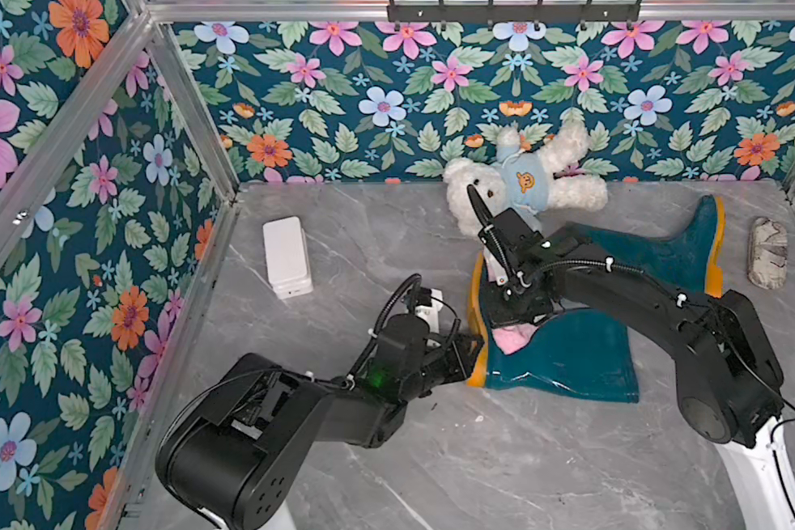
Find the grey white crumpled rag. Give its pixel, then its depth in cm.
(767, 248), 107.6 cm
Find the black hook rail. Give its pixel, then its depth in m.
(540, 11), 0.935 m
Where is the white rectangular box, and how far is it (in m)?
(286, 240), 1.075 m
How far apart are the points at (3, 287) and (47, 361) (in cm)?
12.4
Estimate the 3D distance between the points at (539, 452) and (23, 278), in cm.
72.5
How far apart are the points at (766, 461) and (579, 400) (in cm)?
36.5
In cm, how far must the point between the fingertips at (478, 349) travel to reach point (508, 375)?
6.4
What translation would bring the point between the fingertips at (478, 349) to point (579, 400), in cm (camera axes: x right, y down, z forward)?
16.0, 7.8, -0.6
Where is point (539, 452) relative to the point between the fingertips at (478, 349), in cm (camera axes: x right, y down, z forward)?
9.2, 14.2, -5.9
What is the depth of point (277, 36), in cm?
100.4
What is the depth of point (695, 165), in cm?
124.0
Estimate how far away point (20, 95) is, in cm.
72.5
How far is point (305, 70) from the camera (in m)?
1.058
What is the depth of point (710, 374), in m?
0.552
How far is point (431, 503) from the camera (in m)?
0.838
